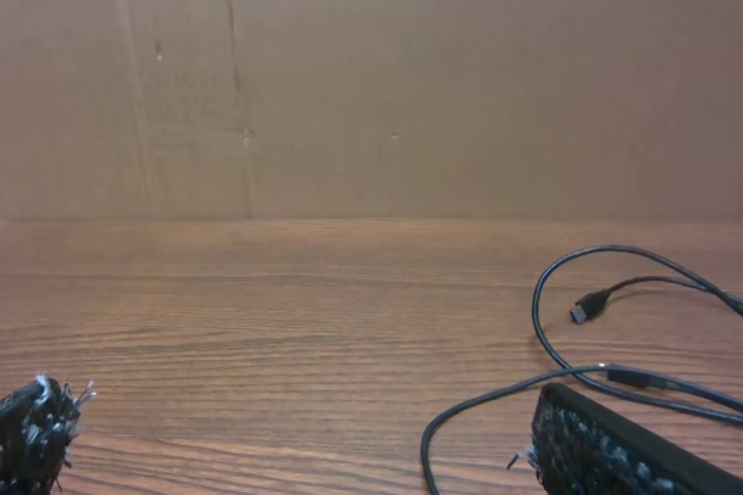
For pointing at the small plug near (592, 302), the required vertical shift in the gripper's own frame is down.
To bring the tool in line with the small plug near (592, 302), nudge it right.
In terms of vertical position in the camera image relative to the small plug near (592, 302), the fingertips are further down.
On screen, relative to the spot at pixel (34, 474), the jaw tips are higher.
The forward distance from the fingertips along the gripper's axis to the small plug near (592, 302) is 11.0 in.
